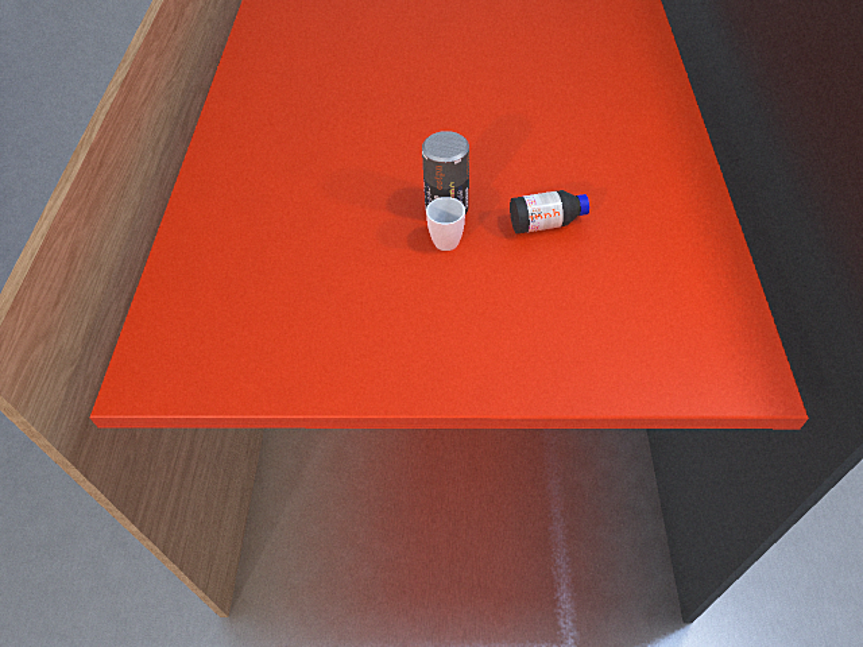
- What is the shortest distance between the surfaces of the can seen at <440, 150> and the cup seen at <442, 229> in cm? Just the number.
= 1.0
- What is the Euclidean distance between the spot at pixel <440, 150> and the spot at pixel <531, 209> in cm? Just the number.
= 15.4
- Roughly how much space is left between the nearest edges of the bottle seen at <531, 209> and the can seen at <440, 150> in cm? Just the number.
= 6.2
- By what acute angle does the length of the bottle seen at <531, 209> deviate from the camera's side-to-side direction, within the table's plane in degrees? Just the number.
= 11
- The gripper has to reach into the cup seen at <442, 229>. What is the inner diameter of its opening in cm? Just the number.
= 5.0
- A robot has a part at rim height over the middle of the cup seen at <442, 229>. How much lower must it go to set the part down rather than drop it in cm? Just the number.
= 5.9
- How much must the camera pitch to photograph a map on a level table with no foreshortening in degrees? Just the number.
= 37
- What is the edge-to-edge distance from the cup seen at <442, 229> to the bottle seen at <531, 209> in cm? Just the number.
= 7.5
